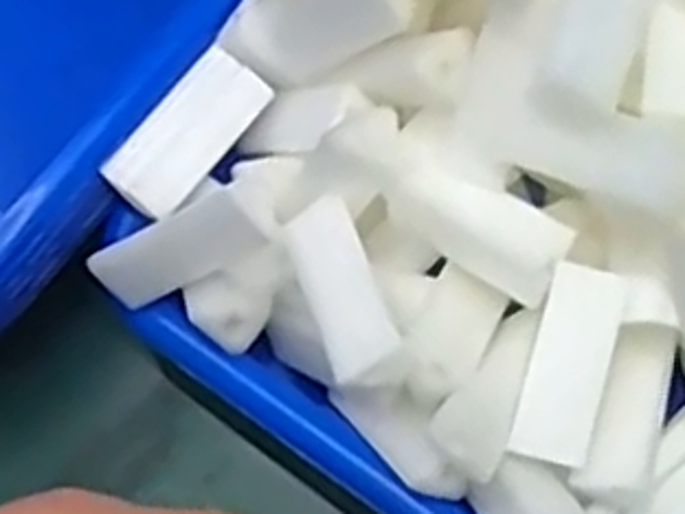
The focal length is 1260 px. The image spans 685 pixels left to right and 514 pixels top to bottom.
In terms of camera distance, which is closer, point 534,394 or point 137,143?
point 534,394

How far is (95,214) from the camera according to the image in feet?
1.10

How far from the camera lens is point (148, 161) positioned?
32.6 cm

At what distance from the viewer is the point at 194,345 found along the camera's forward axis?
0.33 m

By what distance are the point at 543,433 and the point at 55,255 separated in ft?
0.44

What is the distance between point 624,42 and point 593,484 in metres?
0.10

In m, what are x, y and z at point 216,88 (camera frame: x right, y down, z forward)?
(-0.032, -0.043, 0.332)

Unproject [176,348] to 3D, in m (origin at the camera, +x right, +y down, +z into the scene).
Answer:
(-0.042, 0.023, 0.326)

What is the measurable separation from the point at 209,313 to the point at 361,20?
0.261ft

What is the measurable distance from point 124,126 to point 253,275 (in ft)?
0.18

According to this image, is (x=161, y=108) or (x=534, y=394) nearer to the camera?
(x=534, y=394)

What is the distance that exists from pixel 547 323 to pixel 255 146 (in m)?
0.10

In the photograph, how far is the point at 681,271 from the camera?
28.7 cm

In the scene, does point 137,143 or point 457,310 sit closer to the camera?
point 457,310

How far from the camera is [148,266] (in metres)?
0.32

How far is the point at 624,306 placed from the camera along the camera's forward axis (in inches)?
11.21

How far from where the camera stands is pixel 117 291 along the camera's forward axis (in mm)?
320

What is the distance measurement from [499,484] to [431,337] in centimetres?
3.7

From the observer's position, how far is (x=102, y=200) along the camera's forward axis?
1.094ft

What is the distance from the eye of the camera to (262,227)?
1.000 feet

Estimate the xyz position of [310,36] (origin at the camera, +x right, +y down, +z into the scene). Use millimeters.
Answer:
(-8, -55, 318)
